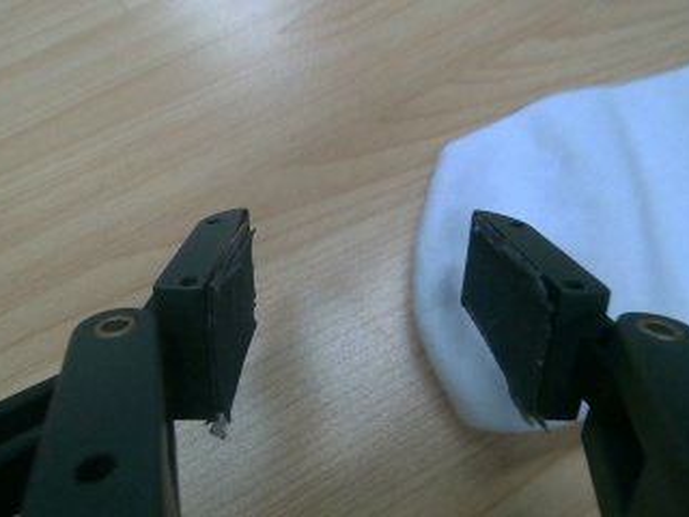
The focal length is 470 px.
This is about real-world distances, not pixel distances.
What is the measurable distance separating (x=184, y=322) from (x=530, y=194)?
0.097m

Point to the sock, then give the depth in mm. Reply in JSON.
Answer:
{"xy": [616, 227], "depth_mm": 123}

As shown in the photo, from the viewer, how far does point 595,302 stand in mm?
74

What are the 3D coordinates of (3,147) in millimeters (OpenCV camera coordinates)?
(-117, -38, 155)

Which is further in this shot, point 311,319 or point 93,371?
point 311,319

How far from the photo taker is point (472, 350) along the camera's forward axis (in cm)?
11.1

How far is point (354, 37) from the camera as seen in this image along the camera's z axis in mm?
166

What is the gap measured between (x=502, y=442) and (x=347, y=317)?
0.157 ft

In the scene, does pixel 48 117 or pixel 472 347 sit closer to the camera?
pixel 472 347

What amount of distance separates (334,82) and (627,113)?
0.089 m

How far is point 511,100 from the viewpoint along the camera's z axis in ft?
0.495

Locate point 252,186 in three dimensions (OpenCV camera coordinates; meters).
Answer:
(-0.028, -0.022, 0.143)

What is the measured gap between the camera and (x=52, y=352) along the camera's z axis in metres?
0.125

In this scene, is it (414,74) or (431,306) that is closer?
(431,306)

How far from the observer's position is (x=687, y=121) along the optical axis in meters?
0.132

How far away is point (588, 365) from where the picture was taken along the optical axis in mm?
76

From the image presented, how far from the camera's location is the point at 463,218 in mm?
129

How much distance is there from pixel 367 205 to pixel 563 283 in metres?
0.071
